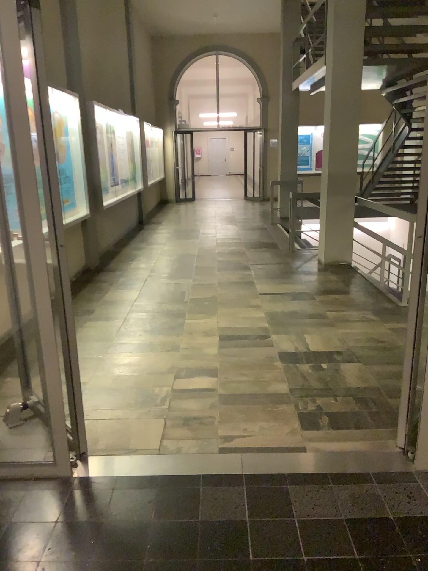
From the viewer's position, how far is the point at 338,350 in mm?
3627

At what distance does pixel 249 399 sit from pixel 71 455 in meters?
1.11

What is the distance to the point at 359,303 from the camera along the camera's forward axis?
4.72 meters

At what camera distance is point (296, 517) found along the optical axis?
1.98 metres

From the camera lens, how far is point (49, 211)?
2.09m

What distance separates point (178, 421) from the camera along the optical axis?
2709 millimetres

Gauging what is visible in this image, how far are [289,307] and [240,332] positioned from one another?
804mm

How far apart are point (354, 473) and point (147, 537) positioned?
1.00m

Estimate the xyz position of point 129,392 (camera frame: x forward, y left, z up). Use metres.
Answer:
(3.05, 0.54, -0.73)

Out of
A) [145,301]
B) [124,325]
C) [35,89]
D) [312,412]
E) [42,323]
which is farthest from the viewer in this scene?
[145,301]

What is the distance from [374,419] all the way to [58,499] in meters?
1.69

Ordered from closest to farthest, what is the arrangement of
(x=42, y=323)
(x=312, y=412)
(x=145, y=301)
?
1. (x=42, y=323)
2. (x=312, y=412)
3. (x=145, y=301)

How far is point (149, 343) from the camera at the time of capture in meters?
3.84

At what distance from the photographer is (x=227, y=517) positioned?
1983 millimetres

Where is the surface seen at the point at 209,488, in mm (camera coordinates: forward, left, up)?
(2152, 16, -949)

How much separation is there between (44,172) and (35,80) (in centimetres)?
36

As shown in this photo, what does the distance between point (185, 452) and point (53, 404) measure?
2.35 feet

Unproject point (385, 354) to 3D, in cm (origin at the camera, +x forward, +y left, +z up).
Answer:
(351, -128, -56)

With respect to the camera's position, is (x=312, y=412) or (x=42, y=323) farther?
(x=312, y=412)

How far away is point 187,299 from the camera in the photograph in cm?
495

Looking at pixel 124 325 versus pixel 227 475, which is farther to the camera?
pixel 124 325

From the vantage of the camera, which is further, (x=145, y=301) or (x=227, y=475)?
(x=145, y=301)

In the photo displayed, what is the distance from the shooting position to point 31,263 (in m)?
2.06
